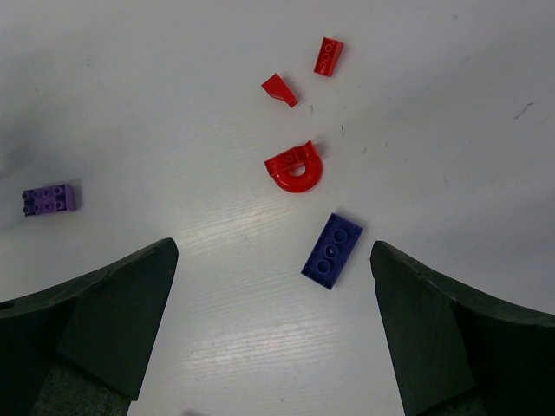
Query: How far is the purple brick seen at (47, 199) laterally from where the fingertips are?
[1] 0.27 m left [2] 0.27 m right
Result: 1
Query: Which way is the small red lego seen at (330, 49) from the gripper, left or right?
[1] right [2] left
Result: 1
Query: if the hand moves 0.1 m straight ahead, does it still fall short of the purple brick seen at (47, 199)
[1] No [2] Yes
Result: 2
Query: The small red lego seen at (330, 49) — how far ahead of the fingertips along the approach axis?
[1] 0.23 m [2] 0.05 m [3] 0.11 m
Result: 1
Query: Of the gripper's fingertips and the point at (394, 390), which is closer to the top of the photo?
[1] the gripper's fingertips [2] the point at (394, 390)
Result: 1
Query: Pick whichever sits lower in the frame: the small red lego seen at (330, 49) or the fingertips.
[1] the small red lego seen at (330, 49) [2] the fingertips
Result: 2
